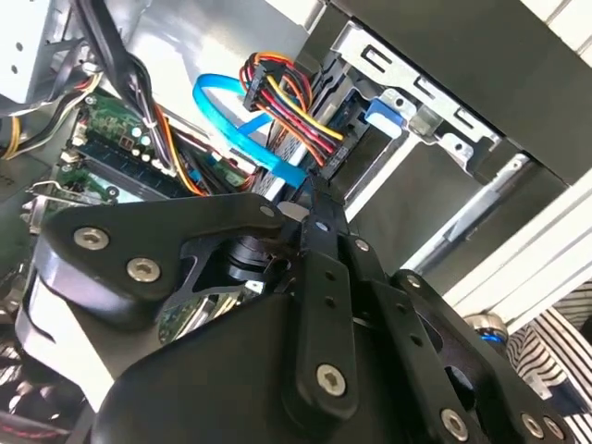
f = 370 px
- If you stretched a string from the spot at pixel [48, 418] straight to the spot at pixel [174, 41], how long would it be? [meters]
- about 0.325 meters
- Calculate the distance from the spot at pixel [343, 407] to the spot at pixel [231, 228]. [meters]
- about 0.055 meters
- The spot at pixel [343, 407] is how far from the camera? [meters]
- about 0.062 meters
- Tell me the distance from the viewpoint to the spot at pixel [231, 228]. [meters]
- about 0.101 meters
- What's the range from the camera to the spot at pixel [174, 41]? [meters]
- about 0.291 meters
